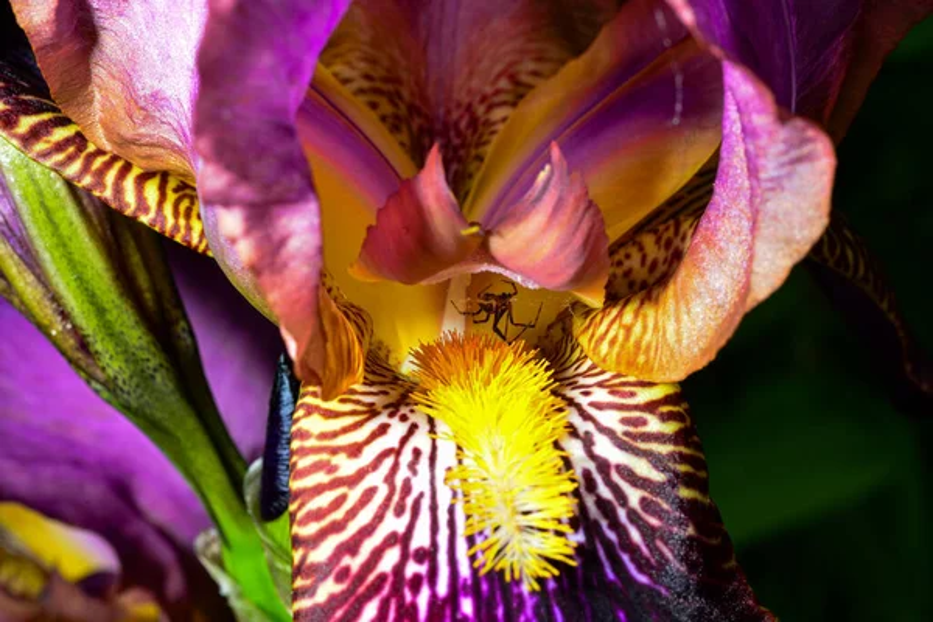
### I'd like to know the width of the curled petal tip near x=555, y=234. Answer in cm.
1.1 centimetres

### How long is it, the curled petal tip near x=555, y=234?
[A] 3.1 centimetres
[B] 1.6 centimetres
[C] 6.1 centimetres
B

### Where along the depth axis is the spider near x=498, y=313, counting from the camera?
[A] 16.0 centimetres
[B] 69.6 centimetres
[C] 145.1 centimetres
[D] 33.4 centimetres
A

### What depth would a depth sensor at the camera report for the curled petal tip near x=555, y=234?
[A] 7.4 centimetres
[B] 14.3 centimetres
B

